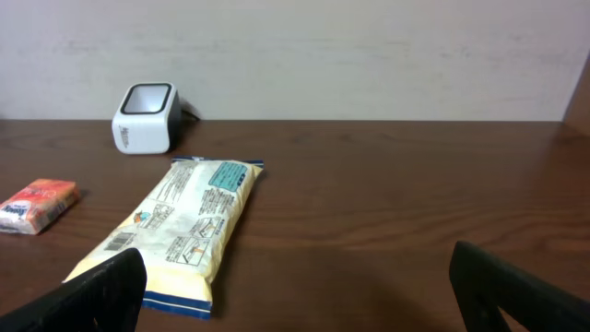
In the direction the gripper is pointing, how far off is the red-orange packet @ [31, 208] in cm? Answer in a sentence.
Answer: The axial distance from the jaws to the red-orange packet @ [31, 208] is 20.4 centimeters.
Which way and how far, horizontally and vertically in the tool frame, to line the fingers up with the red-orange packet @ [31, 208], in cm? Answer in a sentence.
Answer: Aligning the claw with the red-orange packet @ [31, 208] in the end effector's frame takes 29.0 centimeters left and 11.0 centimeters down.
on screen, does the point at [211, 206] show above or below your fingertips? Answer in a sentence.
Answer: The point at [211, 206] appears above the fingertips in the image.
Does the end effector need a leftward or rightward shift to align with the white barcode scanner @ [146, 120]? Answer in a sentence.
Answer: To center on the white barcode scanner @ [146, 120], the arm must translate left.
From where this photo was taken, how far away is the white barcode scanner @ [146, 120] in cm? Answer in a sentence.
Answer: From the lens, the white barcode scanner @ [146, 120] is about 46.5 centimeters away.
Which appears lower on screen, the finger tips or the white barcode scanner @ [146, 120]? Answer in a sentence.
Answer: In the picture, the finger tips appear lower than the white barcode scanner @ [146, 120].
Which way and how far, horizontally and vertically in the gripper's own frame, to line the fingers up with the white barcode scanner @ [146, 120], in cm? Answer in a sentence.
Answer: Aligning the claw with the white barcode scanner @ [146, 120] in the gripper frame takes 23.1 centimeters left and 5.9 centimeters down.
